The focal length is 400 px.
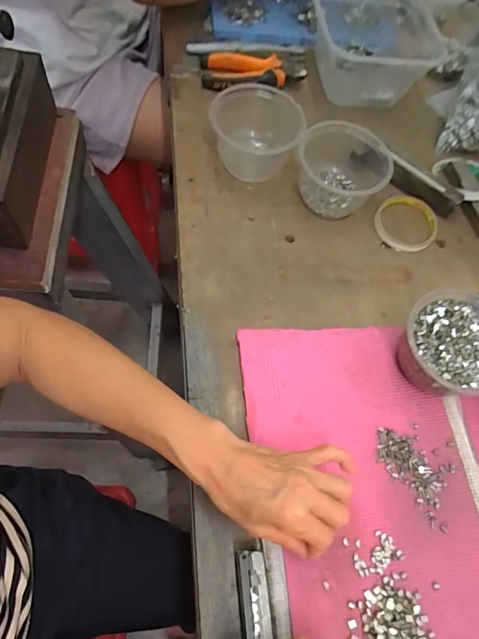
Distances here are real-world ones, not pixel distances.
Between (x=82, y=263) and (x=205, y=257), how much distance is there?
2.718ft

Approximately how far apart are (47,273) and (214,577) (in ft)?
1.309

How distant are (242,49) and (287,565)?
2.287 feet

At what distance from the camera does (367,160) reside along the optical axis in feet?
1.958

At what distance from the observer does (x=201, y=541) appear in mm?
334

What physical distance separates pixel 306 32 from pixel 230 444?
0.690 metres

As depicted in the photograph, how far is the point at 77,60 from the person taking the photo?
0.775 metres

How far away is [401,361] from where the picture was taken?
1.393 ft

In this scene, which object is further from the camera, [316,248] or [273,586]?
[316,248]

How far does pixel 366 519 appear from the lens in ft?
1.165

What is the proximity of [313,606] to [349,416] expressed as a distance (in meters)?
0.184

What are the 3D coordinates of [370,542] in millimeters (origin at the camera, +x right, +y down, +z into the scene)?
(124, 212, 344)

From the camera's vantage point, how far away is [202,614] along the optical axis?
306 millimetres

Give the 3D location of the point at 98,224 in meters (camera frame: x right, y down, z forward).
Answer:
(-0.258, -0.162, 0.768)

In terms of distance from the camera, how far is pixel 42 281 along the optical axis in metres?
0.495

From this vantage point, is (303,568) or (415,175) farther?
(415,175)

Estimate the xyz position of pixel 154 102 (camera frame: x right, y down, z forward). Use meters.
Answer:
(-0.155, -0.375, 0.806)

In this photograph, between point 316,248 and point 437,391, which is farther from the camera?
point 316,248

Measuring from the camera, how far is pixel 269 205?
21.46 inches

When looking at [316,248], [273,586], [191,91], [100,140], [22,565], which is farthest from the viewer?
[100,140]

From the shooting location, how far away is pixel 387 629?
0.303 m

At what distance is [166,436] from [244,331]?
16.8 centimetres

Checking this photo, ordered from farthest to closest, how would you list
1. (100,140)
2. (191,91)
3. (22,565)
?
(100,140) > (191,91) > (22,565)
